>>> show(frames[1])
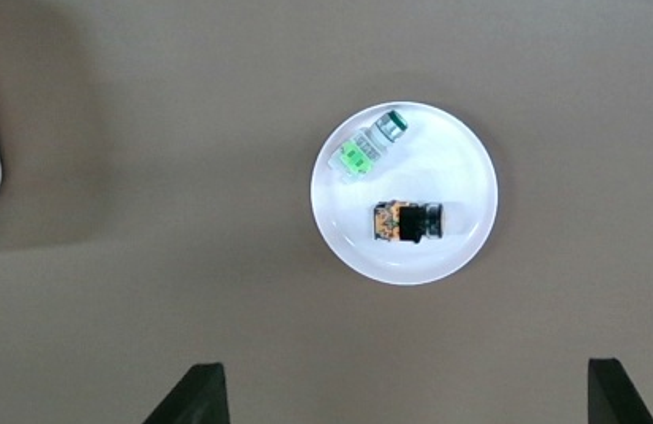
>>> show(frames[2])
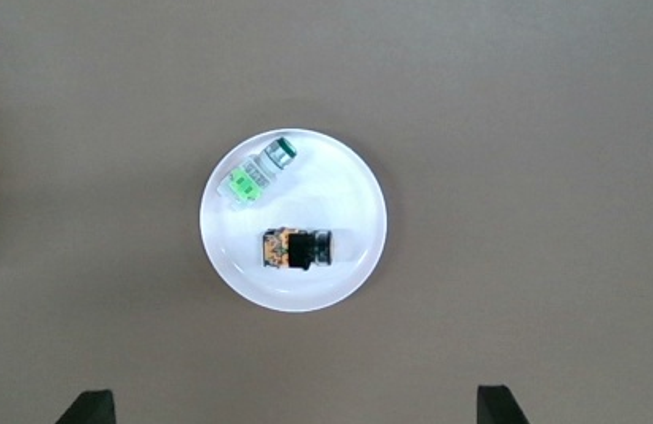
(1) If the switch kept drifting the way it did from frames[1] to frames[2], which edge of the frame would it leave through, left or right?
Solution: Left.
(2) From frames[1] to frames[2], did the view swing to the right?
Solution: Yes.
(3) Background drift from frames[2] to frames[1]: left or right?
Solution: Right.
